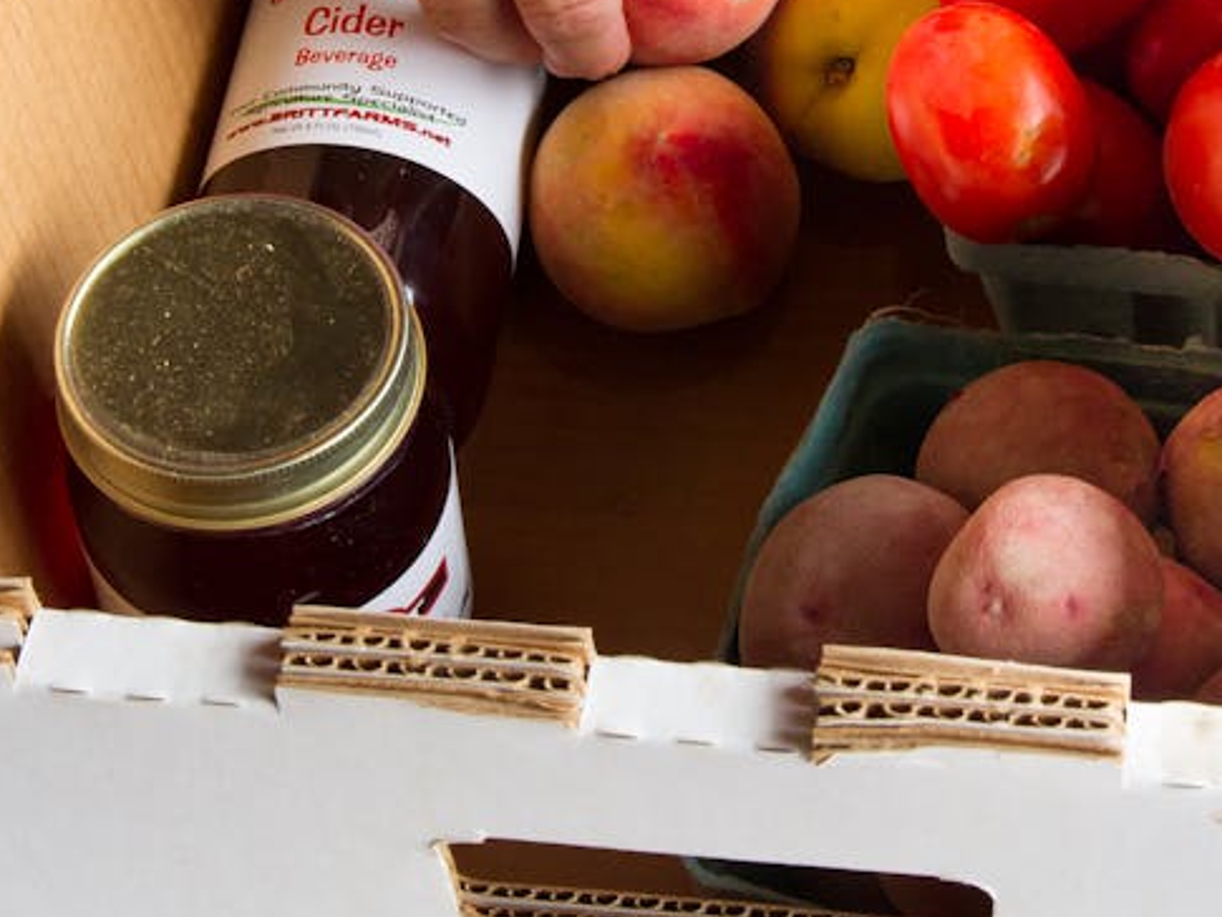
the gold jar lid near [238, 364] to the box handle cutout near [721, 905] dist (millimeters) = 138
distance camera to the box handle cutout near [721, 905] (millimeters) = 707
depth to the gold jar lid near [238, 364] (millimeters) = 719
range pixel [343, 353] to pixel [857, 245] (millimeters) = 249
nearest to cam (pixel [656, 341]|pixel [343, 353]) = pixel [343, 353]
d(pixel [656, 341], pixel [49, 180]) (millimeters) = 169
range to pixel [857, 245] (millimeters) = 948
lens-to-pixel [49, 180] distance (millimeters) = 827
